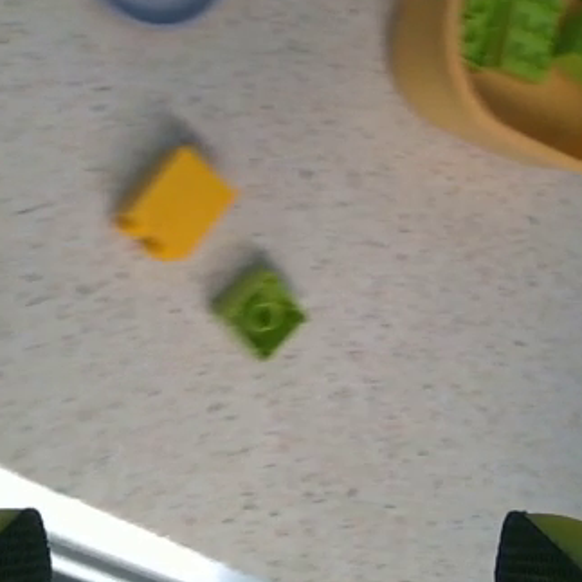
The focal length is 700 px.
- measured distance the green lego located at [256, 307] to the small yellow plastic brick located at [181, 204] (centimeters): 6.2
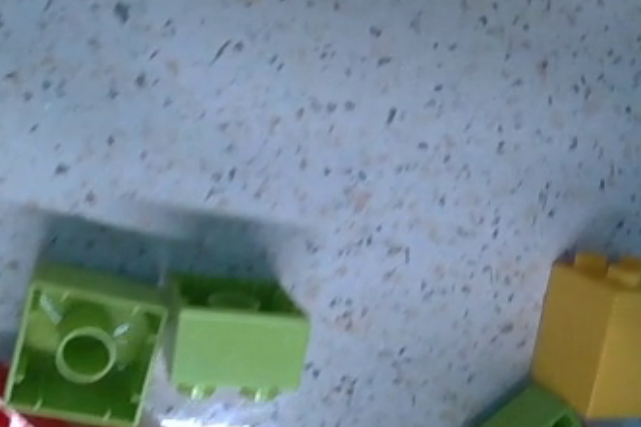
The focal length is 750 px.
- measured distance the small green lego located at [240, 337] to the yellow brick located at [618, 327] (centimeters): 10.6
